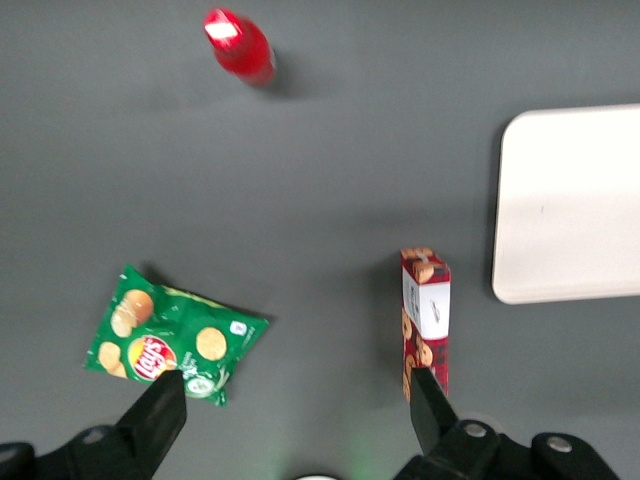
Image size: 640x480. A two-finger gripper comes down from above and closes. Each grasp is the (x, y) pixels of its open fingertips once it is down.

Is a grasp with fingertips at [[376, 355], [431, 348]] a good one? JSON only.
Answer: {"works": false, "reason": "finger_hits_object"}

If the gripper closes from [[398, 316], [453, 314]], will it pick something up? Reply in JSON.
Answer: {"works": true}

